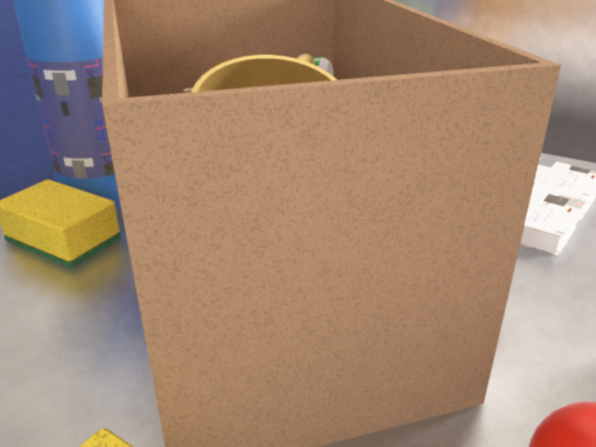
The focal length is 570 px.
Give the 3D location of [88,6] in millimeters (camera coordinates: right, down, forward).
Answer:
(-183, -189, 501)

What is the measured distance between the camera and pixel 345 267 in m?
0.280

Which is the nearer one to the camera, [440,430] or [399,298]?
[399,298]

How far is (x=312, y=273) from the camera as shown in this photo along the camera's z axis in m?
0.276

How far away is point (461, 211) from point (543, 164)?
0.413 meters

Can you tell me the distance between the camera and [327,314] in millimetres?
292

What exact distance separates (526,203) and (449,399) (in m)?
0.139

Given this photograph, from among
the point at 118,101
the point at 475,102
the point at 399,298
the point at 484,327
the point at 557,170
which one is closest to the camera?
the point at 118,101

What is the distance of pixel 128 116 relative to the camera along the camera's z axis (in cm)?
21.5

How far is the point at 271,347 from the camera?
0.292 m

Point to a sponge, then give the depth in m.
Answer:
(59,222), 0.494 m

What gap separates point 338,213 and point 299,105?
2.23 inches

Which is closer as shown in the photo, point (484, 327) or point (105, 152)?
point (484, 327)

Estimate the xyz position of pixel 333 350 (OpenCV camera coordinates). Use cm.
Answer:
(1.9, 6.8, 30.6)

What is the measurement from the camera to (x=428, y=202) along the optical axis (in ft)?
0.902

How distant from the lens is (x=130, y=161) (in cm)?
22.3

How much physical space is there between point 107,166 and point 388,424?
0.377m

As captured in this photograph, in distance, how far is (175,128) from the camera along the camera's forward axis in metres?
0.222
